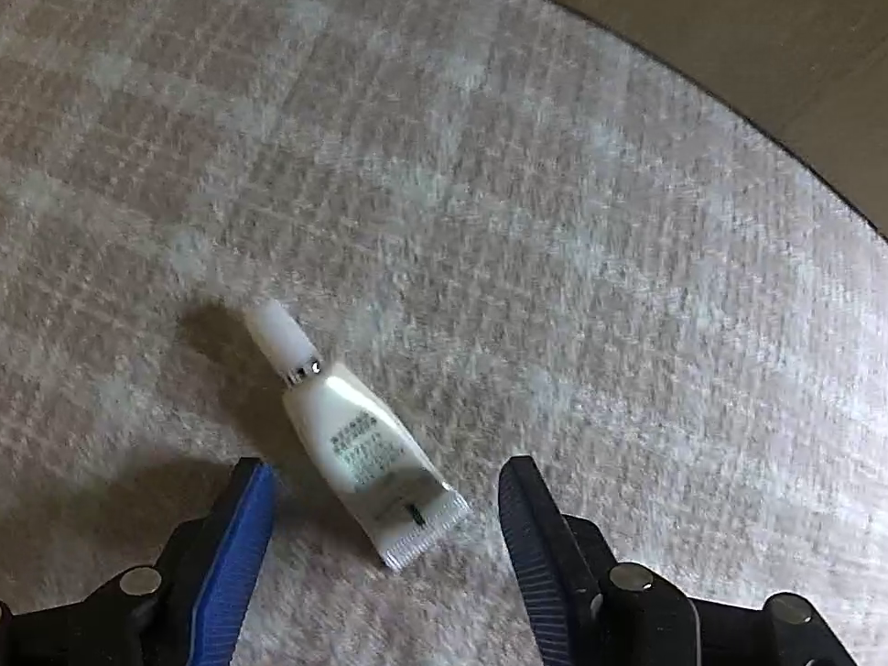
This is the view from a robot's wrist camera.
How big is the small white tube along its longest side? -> 6.4cm
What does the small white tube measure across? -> 1.8cm
